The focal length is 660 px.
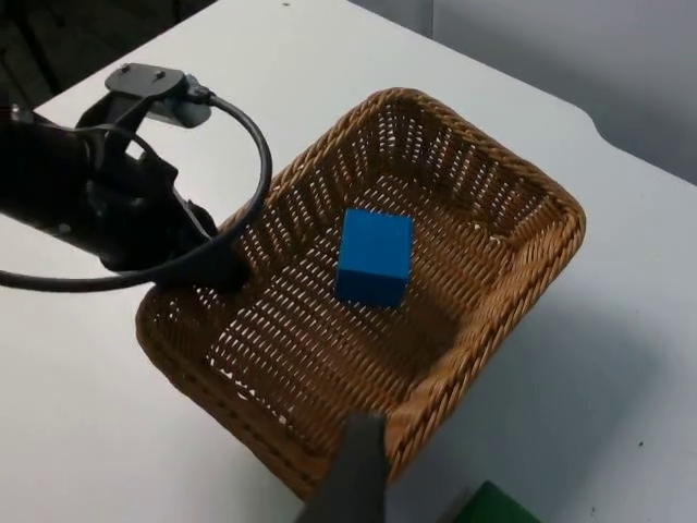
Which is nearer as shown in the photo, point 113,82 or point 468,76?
point 113,82

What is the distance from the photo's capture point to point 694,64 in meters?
0.637

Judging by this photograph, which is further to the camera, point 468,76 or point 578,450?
point 468,76

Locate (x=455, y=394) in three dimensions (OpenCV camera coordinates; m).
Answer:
(0.065, 0.068, 0.398)

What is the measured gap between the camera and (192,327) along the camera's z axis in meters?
0.461

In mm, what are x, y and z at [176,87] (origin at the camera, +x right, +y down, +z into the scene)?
(-95, -107, 371)

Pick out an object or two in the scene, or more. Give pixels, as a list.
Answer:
- basket (479, 316)

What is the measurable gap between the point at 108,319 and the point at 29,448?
0.124m

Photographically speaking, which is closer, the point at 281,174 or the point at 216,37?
the point at 281,174

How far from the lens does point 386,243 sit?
1.600 feet

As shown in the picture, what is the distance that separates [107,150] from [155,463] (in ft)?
0.842

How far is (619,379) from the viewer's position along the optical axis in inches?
20.45

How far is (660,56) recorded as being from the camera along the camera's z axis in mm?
658

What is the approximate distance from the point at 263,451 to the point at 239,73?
0.539 meters

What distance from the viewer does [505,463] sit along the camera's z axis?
0.485m

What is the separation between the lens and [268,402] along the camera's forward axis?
473 mm

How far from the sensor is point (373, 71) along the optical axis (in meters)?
0.786

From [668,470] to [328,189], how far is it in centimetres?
32.4
